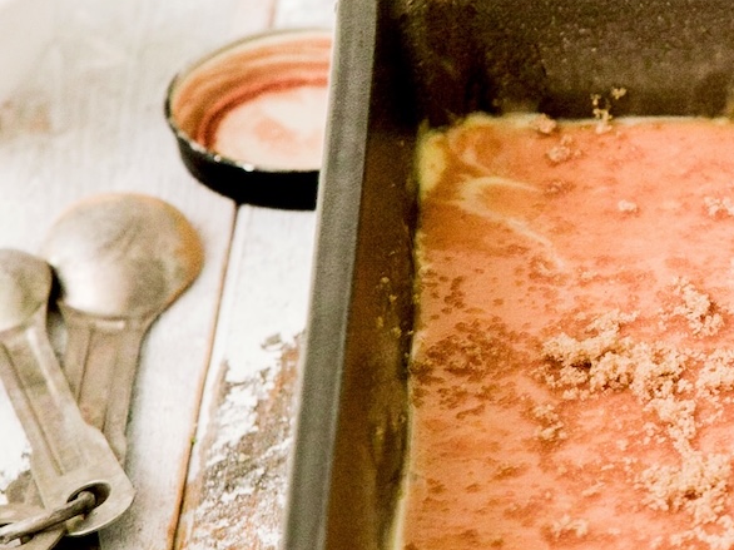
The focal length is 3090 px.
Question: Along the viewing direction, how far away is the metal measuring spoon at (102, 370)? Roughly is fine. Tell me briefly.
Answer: 53 centimeters or so.

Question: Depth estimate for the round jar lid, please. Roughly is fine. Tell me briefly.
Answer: Roughly 57 centimeters from the viewpoint.

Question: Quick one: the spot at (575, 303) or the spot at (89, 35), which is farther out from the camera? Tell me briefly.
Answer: Probably the spot at (89, 35).

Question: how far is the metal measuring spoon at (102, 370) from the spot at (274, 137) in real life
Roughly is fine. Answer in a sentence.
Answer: I'd say 6 centimeters.

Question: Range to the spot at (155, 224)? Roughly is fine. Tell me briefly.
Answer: About 55 centimeters.

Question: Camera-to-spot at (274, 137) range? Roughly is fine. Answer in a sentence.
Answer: I'd estimate 57 centimeters.

